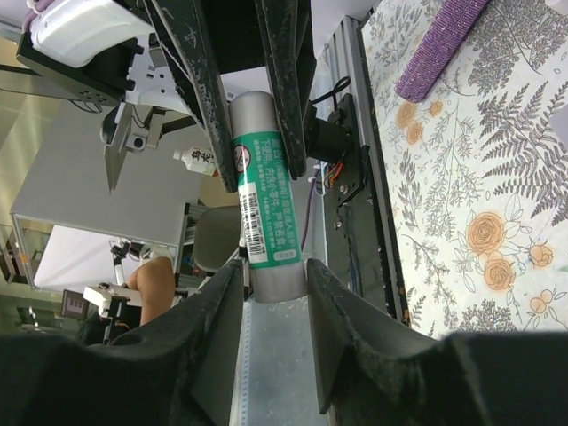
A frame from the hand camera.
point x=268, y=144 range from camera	0.134 m
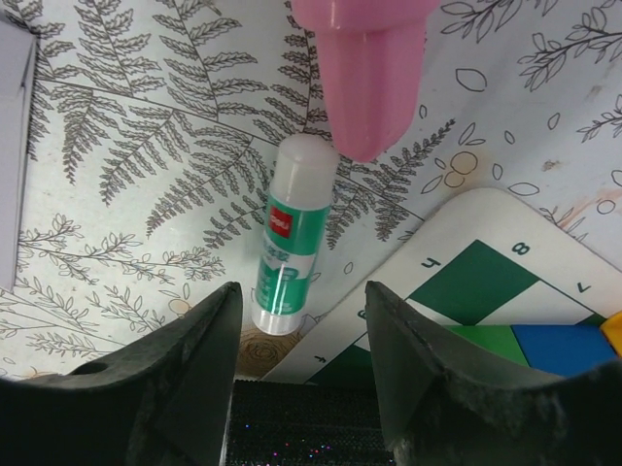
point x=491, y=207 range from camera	0.144 m
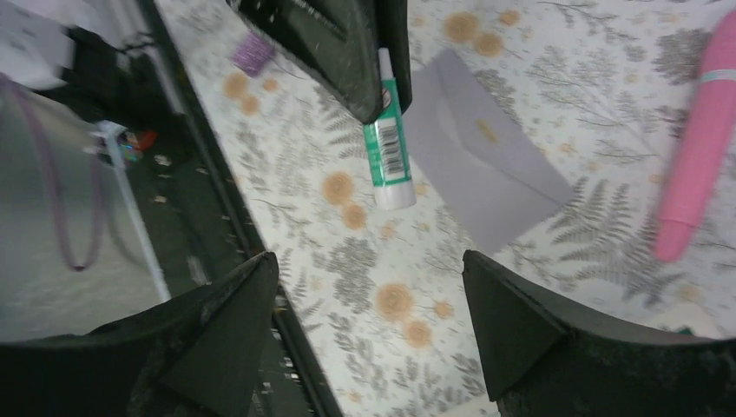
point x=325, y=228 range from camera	0.444 m
